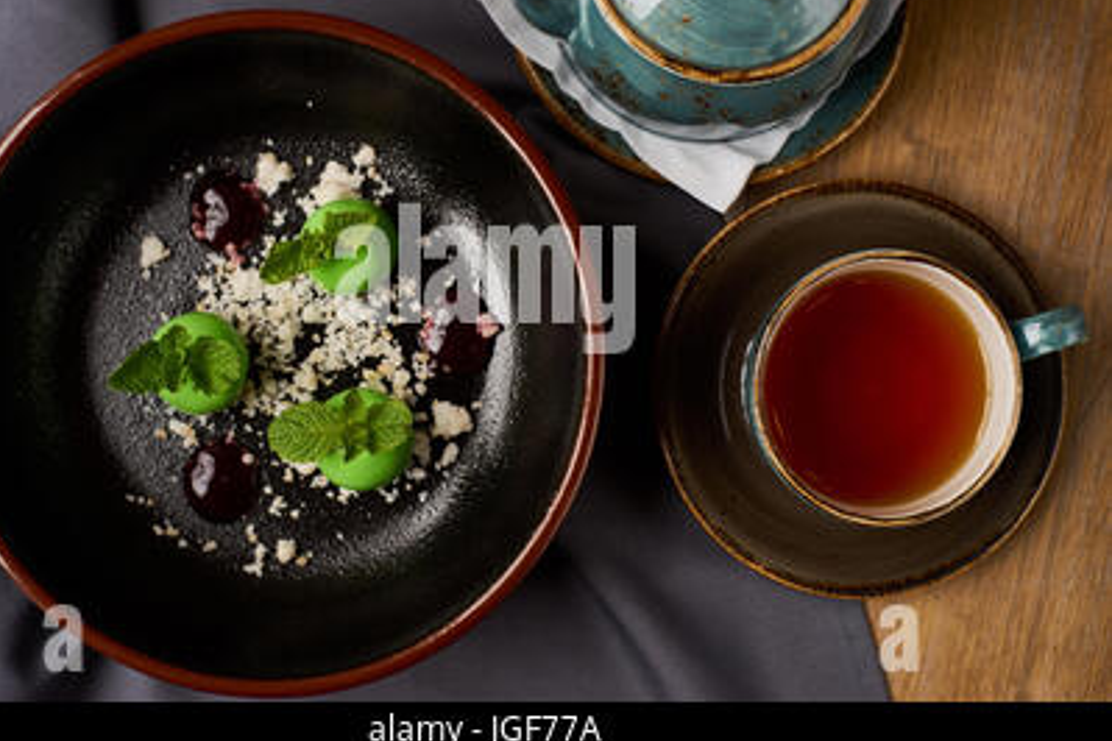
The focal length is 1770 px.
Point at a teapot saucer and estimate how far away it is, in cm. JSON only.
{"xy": [798, 143], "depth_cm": 66.3}
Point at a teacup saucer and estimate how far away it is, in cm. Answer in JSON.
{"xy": [723, 422], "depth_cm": 66.3}
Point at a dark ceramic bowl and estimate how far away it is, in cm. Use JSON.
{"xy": [98, 307], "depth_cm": 69.7}
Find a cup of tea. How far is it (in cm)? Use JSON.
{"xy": [890, 385], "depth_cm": 66.4}
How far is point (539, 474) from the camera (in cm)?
67.7
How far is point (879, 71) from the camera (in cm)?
66.5
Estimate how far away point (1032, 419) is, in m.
0.67
